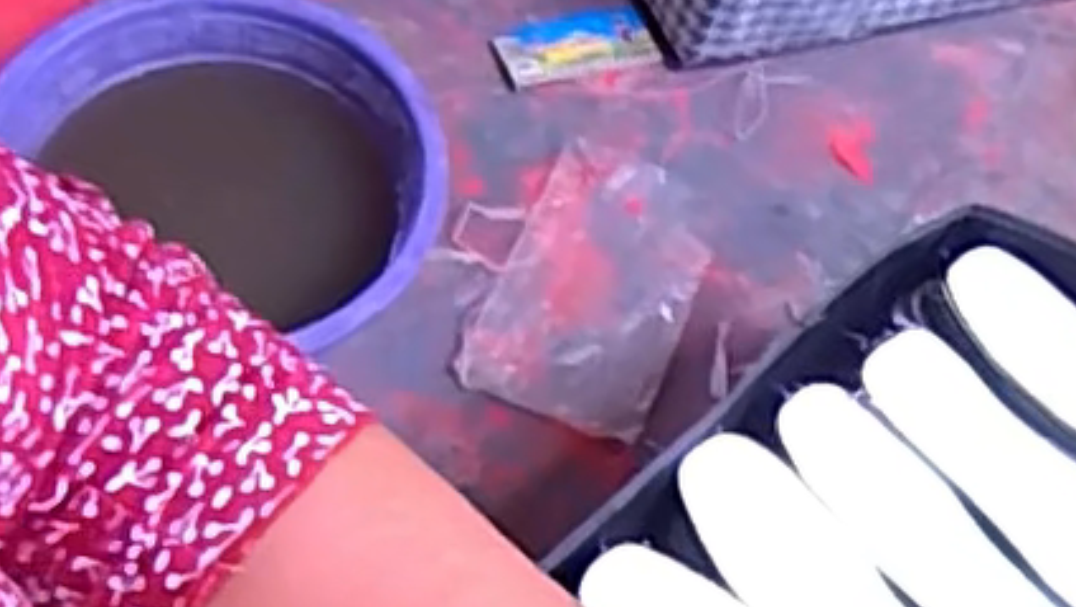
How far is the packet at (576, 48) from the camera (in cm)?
113.9
